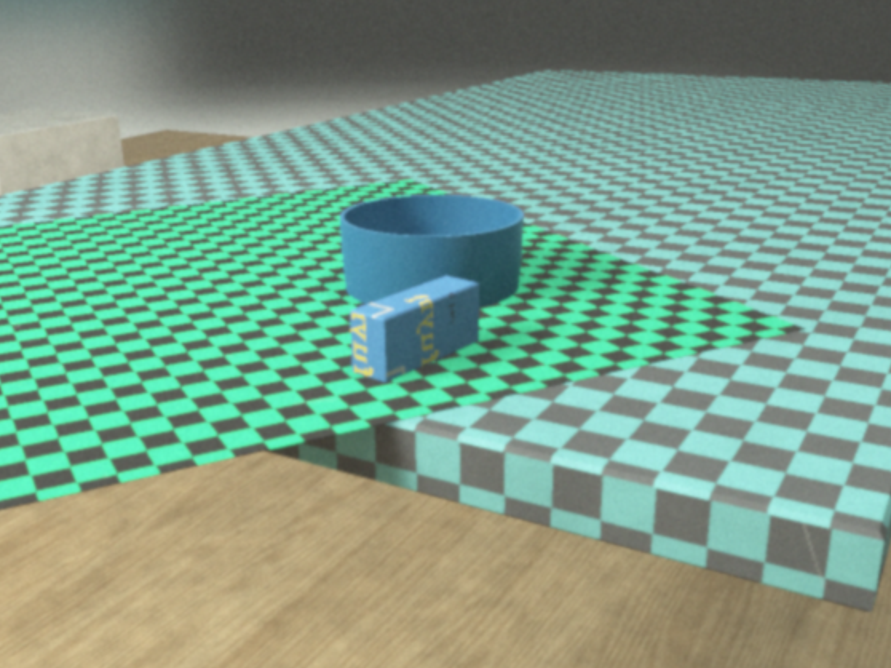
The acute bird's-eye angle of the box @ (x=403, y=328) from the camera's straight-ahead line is 39°.
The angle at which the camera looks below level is 20°.
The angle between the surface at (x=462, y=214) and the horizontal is 89°.
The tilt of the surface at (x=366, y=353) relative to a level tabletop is 90°.
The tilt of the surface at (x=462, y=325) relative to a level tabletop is 90°.
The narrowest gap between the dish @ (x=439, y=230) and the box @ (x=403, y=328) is 30 mm.
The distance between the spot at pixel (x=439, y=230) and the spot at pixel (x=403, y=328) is 179 mm.
